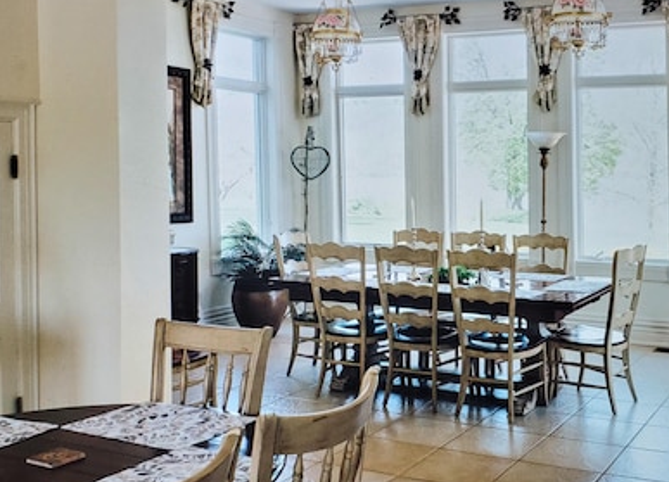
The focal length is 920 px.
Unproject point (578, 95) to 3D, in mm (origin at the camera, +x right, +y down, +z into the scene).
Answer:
(2272, -1351, 8612)

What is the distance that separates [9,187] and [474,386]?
3394 millimetres

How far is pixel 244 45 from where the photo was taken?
9.32 metres

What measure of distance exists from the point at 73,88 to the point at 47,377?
1.44m

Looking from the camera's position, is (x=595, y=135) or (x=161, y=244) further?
(x=595, y=135)

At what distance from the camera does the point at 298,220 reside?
9814 millimetres

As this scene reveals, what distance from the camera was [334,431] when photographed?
191 cm

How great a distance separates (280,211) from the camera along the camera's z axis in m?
9.62

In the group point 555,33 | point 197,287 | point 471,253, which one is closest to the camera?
point 471,253

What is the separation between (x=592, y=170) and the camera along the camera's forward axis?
8602 millimetres

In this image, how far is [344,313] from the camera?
6.20 m

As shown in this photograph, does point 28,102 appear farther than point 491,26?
No

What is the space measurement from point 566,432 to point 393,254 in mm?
1560

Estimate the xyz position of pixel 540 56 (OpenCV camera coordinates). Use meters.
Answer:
(1.91, -1.71, 8.60)

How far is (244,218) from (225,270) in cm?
75

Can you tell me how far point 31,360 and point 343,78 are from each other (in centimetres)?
581

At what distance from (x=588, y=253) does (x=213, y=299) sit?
355cm

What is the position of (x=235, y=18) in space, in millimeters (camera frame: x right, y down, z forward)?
(-942, -2130, 8893)

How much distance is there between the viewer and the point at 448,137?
920 centimetres

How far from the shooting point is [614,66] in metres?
8.46

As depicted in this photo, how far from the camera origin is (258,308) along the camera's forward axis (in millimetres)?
8123

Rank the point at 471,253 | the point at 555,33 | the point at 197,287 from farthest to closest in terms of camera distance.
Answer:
1. the point at 197,287
2. the point at 555,33
3. the point at 471,253

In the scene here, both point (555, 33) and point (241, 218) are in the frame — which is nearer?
point (555, 33)
